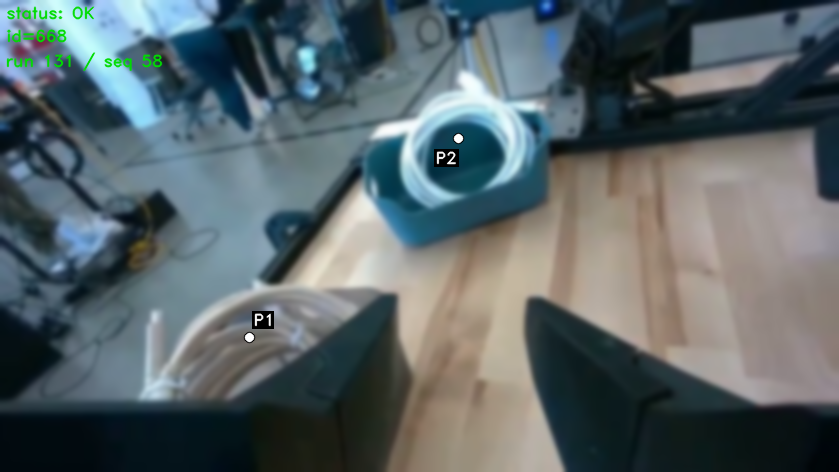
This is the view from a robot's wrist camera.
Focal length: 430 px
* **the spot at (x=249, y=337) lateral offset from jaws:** 0.14 m left
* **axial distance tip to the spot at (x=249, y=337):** 0.18 m
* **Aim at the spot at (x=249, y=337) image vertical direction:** Down
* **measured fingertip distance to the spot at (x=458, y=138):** 0.44 m
